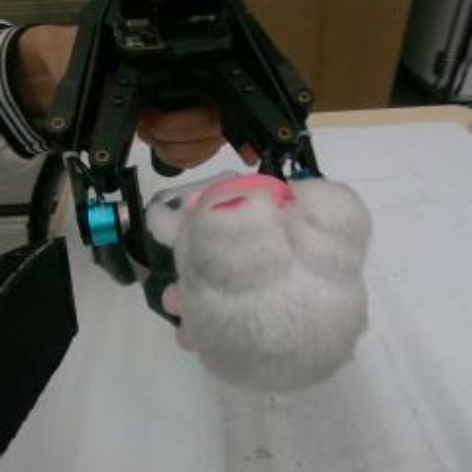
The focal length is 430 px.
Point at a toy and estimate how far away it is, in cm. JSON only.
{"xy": [268, 286], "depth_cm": 9.1}
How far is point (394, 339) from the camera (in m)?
0.311
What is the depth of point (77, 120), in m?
0.162
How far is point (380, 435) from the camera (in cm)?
25.7
